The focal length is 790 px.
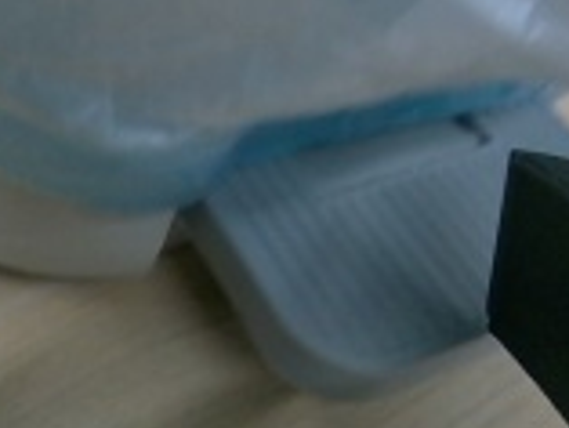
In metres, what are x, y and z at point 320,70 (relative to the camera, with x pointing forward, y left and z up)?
(0.080, -0.003, 0.014)

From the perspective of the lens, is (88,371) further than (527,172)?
Yes

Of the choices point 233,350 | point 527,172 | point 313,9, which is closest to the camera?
point 313,9

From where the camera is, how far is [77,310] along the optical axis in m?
0.133

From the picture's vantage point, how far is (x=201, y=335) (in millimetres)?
138

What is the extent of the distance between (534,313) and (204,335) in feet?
0.199

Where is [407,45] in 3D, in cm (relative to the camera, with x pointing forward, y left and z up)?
(7.7, -1.1, 1.6)

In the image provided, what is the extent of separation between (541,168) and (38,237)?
0.072 metres

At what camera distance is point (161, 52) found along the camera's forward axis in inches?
3.02

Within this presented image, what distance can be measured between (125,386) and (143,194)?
0.039m

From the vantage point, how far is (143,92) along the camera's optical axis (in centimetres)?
8.1

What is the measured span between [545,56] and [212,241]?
47 millimetres

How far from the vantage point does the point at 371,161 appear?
11.9cm

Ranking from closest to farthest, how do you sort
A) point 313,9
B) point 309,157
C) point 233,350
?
point 313,9 < point 309,157 < point 233,350

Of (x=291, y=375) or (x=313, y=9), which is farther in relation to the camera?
(x=291, y=375)

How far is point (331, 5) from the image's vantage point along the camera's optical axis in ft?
0.240

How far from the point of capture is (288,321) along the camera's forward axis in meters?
0.099

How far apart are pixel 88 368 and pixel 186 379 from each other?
0.64 inches

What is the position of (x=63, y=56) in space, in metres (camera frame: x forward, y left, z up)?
(0.075, 0.022, 0.016)

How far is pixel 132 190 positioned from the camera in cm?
10.3

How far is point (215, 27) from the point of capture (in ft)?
0.245

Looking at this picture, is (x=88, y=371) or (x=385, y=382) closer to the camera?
(x=385, y=382)

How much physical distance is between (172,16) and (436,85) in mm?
28
